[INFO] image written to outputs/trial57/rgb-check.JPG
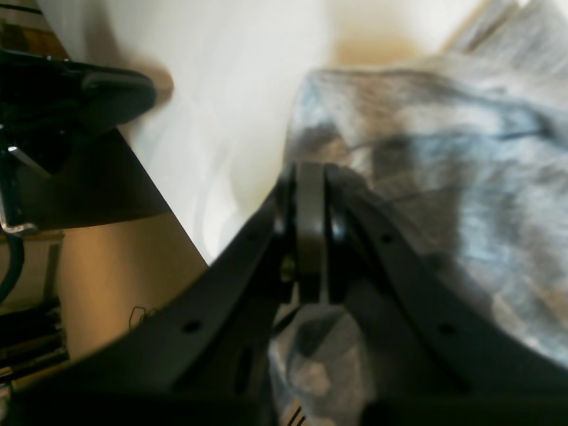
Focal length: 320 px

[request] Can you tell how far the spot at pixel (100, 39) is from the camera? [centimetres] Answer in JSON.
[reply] {"result_cm": 36.2}
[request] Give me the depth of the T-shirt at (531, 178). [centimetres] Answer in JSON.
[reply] {"result_cm": 10.4}
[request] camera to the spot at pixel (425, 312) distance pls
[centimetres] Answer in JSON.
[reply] {"result_cm": 5.9}
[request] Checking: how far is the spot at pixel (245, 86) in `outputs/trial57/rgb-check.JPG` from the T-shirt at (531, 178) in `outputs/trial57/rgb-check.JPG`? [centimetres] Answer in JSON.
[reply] {"result_cm": 17.1}
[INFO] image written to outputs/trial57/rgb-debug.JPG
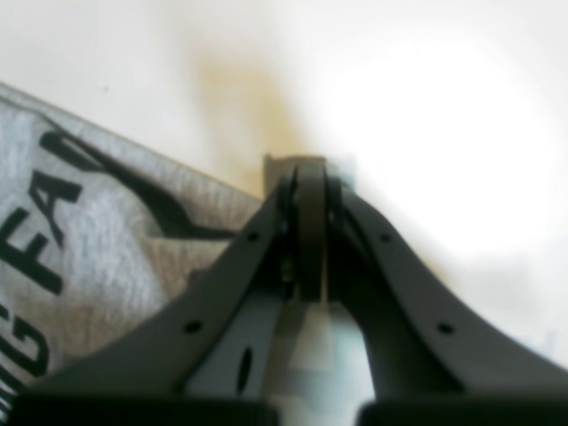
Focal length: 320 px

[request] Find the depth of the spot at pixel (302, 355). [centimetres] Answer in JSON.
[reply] {"result_cm": 13.6}
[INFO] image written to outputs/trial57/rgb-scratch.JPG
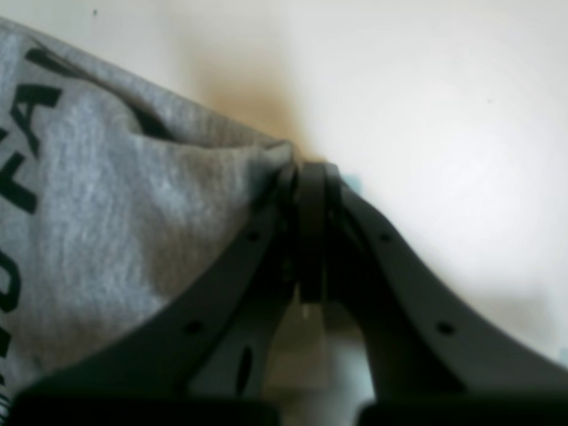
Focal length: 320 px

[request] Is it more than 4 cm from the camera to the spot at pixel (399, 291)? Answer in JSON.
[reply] {"result": true}
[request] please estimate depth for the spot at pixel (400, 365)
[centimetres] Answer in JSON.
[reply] {"result_cm": 6.4}
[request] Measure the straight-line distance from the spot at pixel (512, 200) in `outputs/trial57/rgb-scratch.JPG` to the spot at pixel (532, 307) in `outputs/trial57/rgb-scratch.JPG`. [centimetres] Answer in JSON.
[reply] {"result_cm": 3.9}
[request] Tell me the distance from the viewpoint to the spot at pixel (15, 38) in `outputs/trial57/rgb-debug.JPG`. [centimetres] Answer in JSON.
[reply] {"result_cm": 13.6}
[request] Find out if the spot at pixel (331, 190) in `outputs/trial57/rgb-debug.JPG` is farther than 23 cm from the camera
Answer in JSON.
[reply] {"result": false}
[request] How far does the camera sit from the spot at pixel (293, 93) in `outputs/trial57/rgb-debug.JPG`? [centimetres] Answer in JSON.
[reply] {"result_cm": 11.4}
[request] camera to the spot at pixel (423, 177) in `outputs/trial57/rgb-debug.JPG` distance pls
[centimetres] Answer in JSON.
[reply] {"result_cm": 10.9}
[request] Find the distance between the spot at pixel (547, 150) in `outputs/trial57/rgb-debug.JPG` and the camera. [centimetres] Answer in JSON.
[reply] {"result_cm": 9.6}
